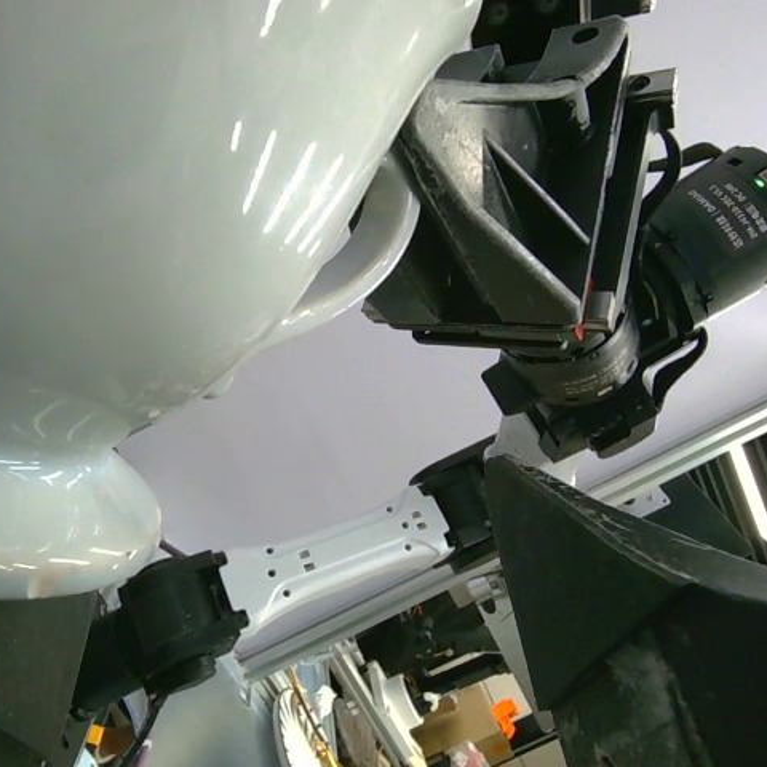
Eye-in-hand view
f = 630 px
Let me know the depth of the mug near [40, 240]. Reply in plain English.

Somewhere near 6.2cm.

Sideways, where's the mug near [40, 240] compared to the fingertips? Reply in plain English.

For the mug near [40, 240]: 2.5cm to the left.

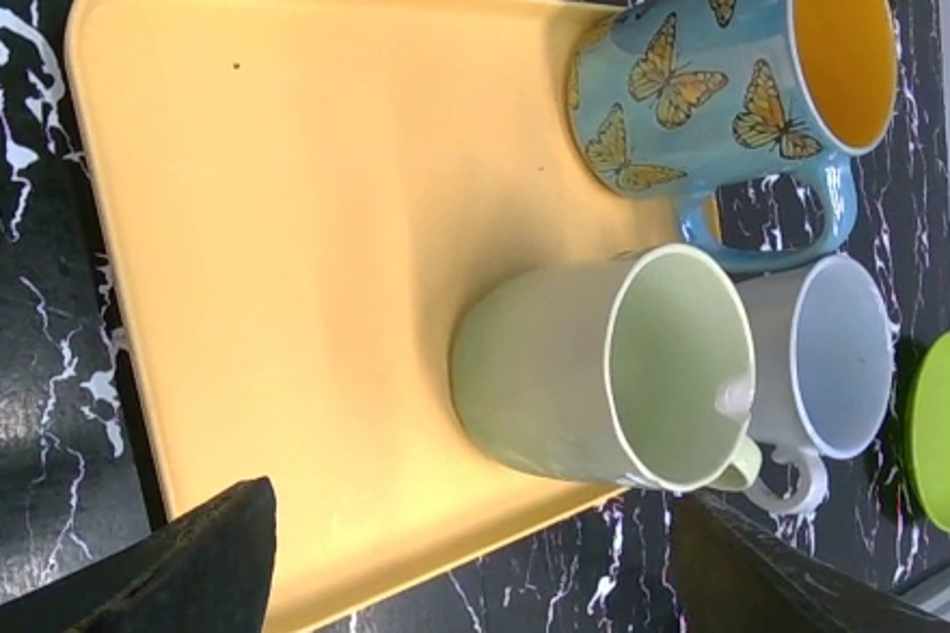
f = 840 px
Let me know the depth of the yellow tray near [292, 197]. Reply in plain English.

Somewhere near 29.5cm.

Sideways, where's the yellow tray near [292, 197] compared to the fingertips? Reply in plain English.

For the yellow tray near [292, 197]: 6.8cm to the left.

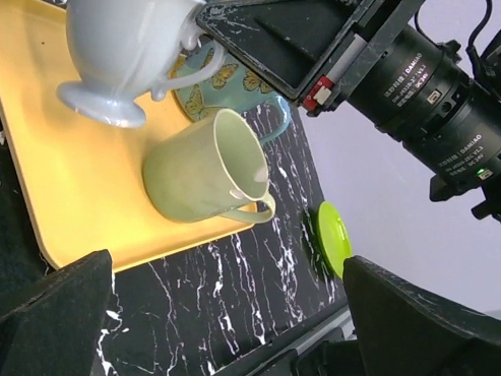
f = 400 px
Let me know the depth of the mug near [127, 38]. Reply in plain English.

Somewhere near 23.8cm.

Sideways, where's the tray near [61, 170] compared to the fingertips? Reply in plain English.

For the tray near [61, 170]: 12.8cm to the left.

